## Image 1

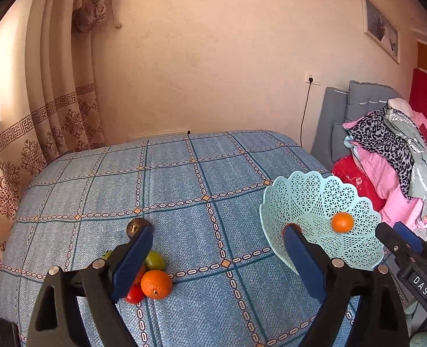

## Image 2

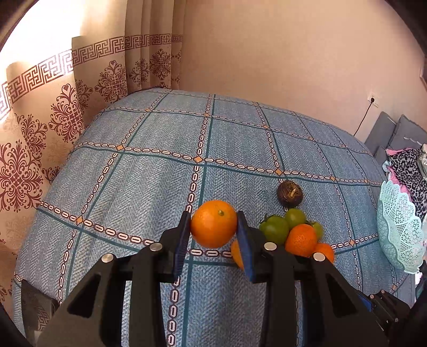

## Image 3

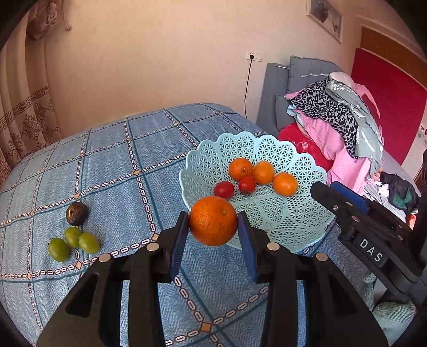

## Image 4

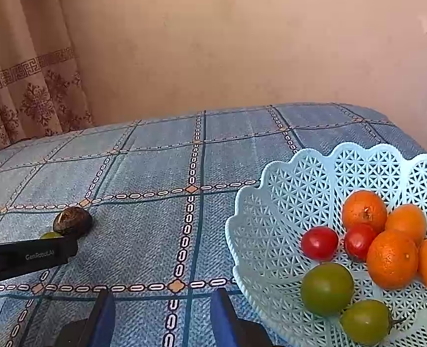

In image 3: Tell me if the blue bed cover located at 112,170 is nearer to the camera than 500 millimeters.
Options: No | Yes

Yes

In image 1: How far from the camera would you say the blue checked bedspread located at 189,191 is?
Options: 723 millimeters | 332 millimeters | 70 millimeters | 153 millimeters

332 millimeters

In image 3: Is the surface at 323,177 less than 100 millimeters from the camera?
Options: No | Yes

No

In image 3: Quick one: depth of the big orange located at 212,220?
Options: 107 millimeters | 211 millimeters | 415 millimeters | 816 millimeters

107 millimeters

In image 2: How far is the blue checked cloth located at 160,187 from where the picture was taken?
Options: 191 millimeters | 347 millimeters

191 millimeters

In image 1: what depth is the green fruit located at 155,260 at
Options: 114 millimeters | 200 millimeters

200 millimeters

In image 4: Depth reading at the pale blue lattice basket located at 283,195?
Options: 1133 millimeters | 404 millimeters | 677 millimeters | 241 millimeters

241 millimeters

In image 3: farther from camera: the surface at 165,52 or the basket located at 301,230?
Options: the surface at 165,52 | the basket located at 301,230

the surface at 165,52

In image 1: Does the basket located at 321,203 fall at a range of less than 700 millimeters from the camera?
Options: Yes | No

Yes

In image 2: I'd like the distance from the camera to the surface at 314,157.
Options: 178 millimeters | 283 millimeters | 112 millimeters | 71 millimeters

283 millimeters

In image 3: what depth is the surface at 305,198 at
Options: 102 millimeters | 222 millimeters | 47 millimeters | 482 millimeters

222 millimeters

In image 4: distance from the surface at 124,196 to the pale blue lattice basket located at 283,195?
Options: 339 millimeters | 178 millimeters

178 millimeters

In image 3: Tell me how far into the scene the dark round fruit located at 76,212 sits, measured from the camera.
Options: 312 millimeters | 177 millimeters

177 millimeters

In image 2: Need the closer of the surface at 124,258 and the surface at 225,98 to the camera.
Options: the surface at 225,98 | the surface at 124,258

the surface at 124,258

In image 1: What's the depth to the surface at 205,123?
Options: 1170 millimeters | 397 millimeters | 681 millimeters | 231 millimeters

1170 millimeters

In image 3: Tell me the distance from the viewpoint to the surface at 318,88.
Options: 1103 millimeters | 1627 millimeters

1103 millimeters

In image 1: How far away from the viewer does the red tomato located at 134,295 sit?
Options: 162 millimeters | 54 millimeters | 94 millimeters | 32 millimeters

162 millimeters

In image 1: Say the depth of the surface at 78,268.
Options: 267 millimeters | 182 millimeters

182 millimeters

